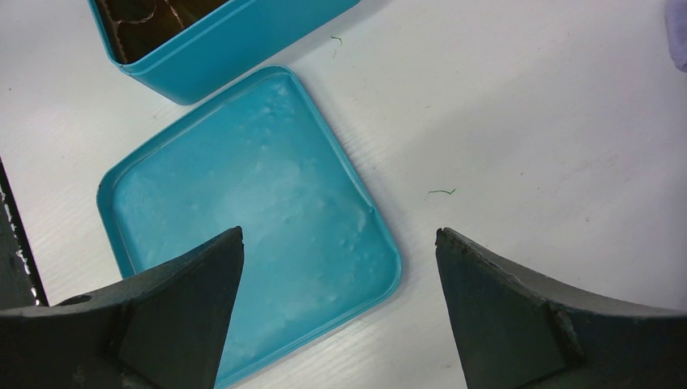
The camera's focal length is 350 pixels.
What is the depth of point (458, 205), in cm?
22.1
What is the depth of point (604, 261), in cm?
19.9
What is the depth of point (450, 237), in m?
0.13
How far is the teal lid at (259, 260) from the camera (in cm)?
25.9
